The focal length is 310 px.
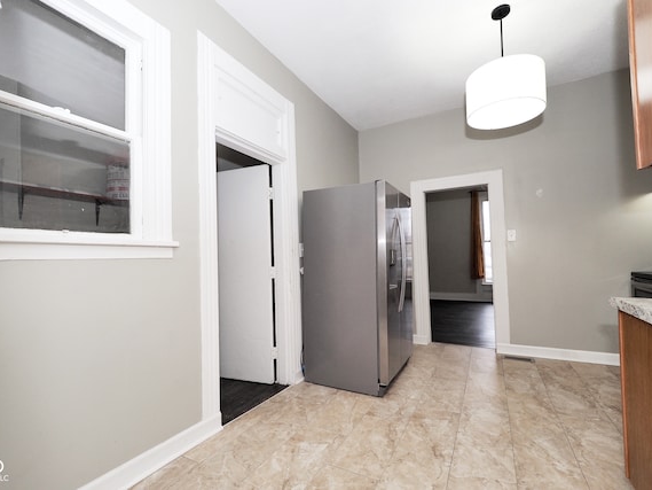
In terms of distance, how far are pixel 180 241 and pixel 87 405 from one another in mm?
863

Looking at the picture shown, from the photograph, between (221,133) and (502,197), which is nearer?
(221,133)

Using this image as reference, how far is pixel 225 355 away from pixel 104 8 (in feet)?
8.44

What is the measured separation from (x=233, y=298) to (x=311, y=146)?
1686mm

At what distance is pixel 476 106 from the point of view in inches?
78.4

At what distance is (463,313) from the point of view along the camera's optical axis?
5675 millimetres

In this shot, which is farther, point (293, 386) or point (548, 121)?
point (548, 121)

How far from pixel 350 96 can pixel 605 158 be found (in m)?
2.62

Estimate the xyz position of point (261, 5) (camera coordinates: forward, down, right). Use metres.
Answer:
(2.12, -1.64, -0.44)

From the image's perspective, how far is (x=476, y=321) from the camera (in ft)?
16.4

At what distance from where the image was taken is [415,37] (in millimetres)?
2487

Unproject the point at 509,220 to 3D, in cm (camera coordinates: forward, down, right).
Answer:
(342, -27, 203)

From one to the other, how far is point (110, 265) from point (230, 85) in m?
1.48

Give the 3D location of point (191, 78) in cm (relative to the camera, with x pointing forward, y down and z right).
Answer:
(189, -102, -82)

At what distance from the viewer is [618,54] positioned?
2.73m

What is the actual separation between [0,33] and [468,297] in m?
7.73

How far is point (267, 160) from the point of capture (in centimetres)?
261

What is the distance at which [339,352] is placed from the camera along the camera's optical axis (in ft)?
8.47

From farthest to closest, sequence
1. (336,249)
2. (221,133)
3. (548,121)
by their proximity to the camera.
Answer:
(548,121) → (336,249) → (221,133)

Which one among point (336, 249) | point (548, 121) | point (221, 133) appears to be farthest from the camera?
point (548, 121)

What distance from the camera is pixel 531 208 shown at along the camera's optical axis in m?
3.34

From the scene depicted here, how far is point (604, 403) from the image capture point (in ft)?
7.24
